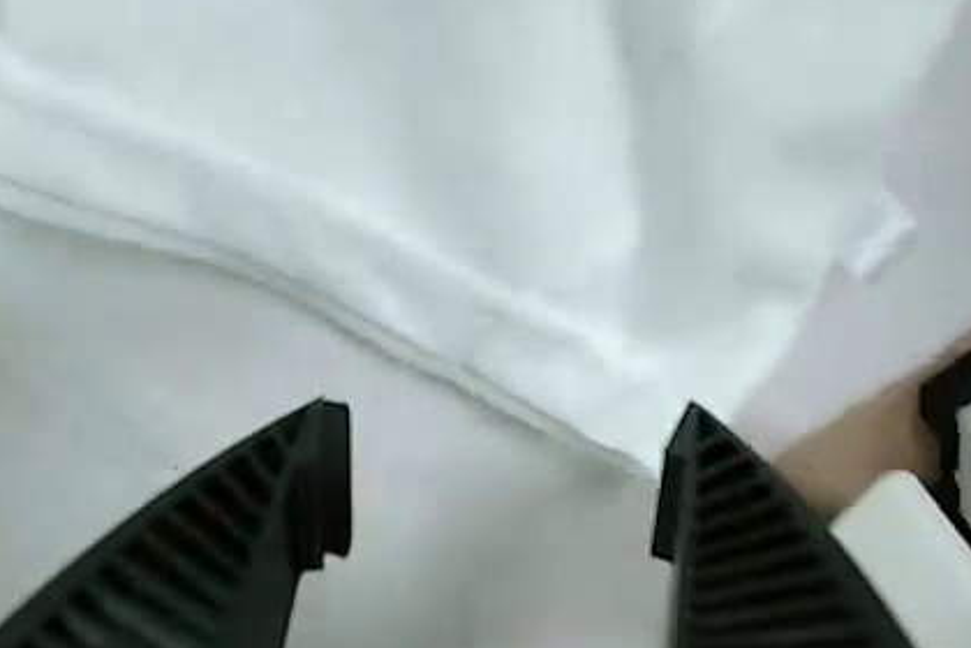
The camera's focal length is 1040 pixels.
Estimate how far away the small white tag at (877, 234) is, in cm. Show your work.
Actual size ~ 1.5 cm
Opposite edges: (845, 267), (903, 208)
Apparent size = sqrt((903 - 845)**2 + (267 - 208)**2) = 83 px
Depth = focal length * actual size / apparent size = 1040 * 1.5 / 83 = 18.8 cm
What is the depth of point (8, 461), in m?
0.213
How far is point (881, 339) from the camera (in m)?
0.209
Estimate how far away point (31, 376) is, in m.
0.205
